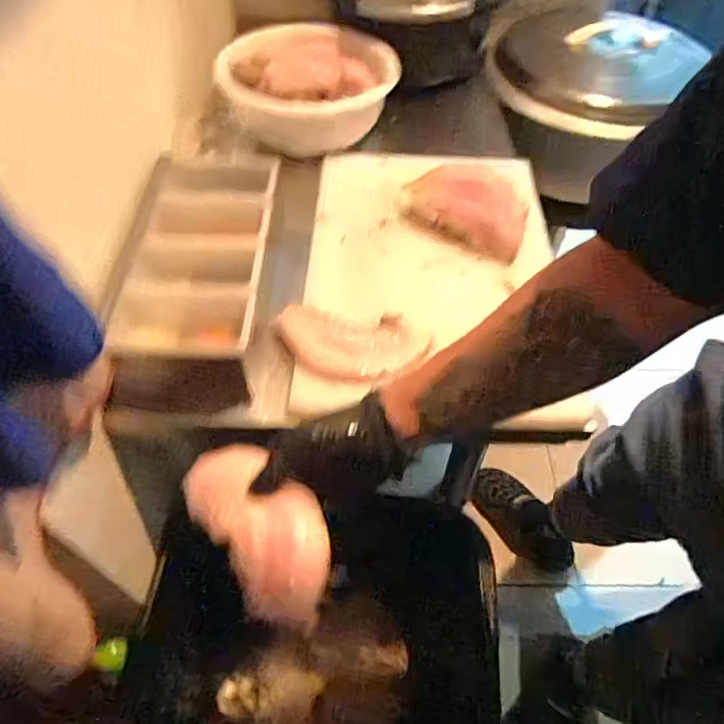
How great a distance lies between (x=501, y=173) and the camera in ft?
2.570

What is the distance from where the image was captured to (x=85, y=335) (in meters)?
0.357

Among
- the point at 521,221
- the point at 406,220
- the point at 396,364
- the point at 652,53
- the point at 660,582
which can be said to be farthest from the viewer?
the point at 660,582

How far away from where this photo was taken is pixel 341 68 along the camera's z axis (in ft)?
2.704

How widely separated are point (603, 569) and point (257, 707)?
758 mm

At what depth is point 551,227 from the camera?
0.611m

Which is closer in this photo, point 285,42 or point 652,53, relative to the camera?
point 285,42

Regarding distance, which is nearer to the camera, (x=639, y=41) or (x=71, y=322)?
(x=71, y=322)

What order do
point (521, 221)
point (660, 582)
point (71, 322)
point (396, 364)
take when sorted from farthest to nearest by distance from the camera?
point (660, 582), point (521, 221), point (396, 364), point (71, 322)

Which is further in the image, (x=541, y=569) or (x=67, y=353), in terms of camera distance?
(x=541, y=569)

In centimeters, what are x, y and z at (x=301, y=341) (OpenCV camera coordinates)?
(-6.3, -2.2, 55.8)

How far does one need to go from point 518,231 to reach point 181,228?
15.27 inches

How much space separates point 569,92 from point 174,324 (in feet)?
2.462

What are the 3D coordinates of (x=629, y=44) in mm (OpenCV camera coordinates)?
(456, -542, 915)

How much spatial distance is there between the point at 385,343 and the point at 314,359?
0.248 ft

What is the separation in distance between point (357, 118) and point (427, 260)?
0.265 meters

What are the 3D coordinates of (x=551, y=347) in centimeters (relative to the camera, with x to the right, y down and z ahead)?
(13.1, -1.0, 37.1)

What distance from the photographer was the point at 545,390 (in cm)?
38.8

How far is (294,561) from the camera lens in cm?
39.7

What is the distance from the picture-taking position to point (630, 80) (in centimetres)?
87.6

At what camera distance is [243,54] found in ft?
2.595

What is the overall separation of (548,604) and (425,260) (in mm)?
866

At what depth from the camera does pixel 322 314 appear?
57.4 cm
